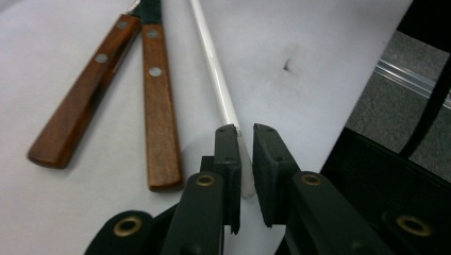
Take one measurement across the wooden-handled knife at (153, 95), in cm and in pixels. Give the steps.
Actual size ~ 1.3 cm
Opposite edges: (144, 96), (171, 95)
Size in pixels = sqrt((171 - 144)**2 + (96 - 95)**2) = 27 px
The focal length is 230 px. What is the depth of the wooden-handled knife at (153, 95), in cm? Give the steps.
Distance from the camera = focal length * actual size / size in pixels = 230 * 1.3 / 27 = 11.1 cm
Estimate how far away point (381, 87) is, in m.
0.89
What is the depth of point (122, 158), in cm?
11.4
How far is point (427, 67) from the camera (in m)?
0.94
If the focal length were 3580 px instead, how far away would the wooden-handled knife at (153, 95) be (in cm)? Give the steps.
Distance from the camera = focal length * actual size / size in pixels = 3580 * 1.3 / 27 = 172.4 cm
